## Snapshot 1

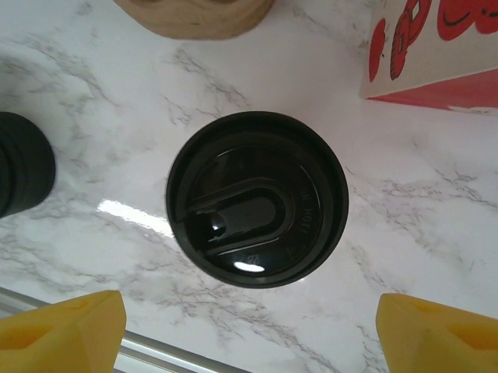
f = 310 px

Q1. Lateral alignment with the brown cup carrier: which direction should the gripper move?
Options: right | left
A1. left

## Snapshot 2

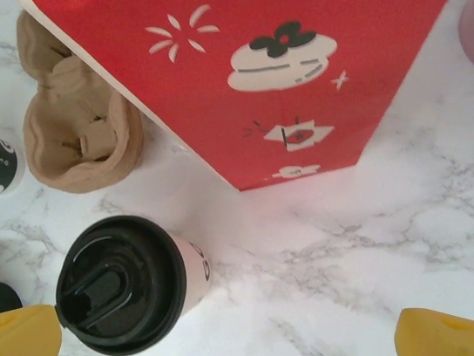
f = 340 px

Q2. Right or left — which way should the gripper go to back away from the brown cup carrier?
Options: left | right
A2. right

